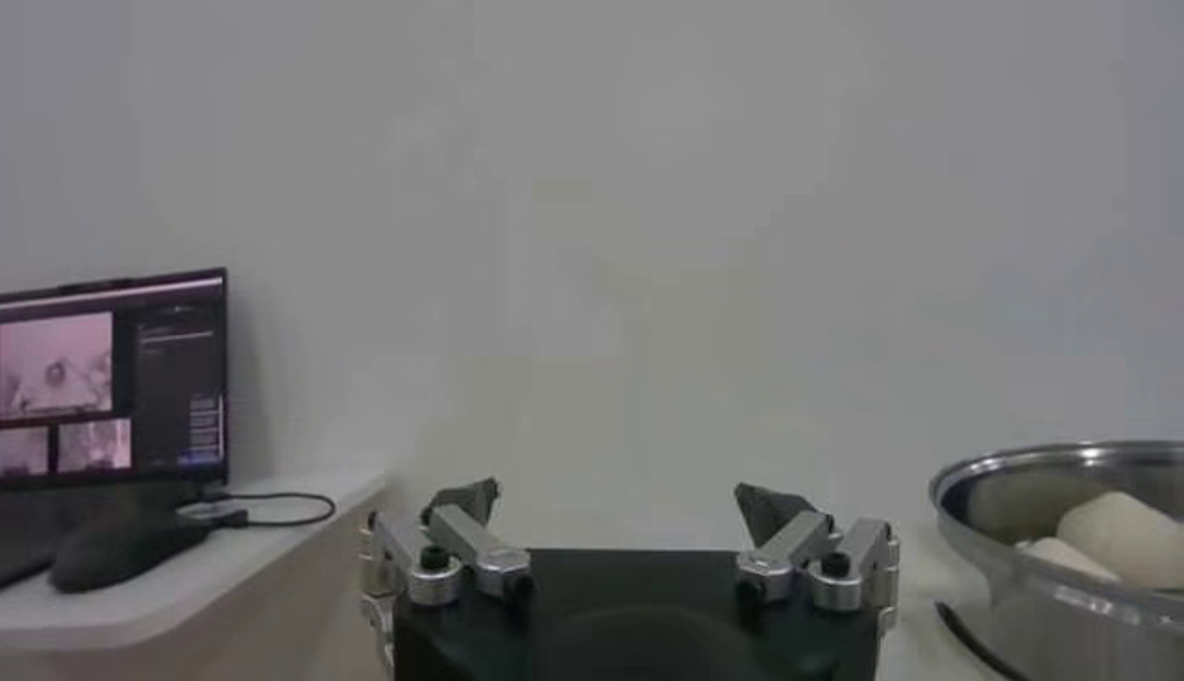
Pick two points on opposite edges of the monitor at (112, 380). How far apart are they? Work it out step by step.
True size ≈ 23.9 cm
Endpoints: (109, 282), (117, 481)
Apparent size = √((117 - 109)² + (481 - 282)²) = 199 px
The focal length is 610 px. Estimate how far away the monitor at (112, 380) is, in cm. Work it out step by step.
Distance = focal length × true size / apparent size = 610 × 23.9 / 199 = 73.3 cm
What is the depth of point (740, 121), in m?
0.670
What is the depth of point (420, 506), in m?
0.725
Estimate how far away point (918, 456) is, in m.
0.652
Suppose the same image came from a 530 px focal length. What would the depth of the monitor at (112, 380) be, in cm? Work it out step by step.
Distance = focal length × true size / apparent size = 530 × 23.9 / 199 = 63.7 cm
